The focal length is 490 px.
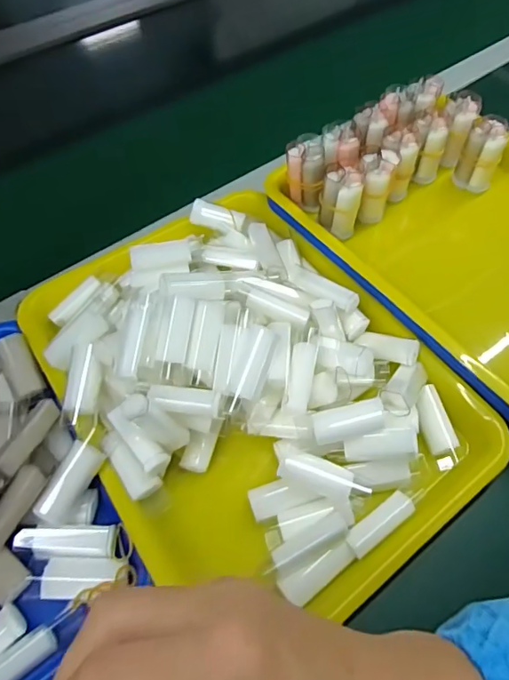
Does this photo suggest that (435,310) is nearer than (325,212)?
No

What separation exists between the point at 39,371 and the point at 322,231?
0.845ft

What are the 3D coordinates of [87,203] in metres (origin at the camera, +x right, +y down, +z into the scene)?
(-0.302, -0.252, 0.896)

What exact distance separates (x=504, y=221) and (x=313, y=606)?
42.5 centimetres

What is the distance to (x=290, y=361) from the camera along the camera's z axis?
361mm

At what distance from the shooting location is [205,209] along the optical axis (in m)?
0.45

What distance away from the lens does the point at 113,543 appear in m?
0.34

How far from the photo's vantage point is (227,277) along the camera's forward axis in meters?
0.41

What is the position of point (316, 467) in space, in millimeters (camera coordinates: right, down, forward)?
(43, 83, 339)

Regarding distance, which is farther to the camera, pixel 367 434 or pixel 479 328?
pixel 479 328

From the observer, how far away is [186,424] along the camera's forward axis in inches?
14.10

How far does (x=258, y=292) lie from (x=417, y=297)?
0.923 feet

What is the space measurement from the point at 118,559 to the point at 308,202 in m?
0.33

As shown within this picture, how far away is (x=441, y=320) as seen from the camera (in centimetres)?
58.5

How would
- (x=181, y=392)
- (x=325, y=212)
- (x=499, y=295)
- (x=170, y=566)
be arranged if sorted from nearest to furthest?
(x=170, y=566) < (x=181, y=392) < (x=325, y=212) < (x=499, y=295)

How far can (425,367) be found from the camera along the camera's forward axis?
383 mm

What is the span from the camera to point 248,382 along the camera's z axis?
34.6cm

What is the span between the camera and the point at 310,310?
0.38 meters

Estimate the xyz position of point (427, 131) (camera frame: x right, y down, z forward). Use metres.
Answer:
(0.163, -0.196, 0.437)

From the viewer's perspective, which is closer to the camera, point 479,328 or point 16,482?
point 16,482

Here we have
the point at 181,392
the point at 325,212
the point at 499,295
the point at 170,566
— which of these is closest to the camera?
the point at 170,566

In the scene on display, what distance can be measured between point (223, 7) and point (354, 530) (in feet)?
9.20

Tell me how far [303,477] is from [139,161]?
826mm
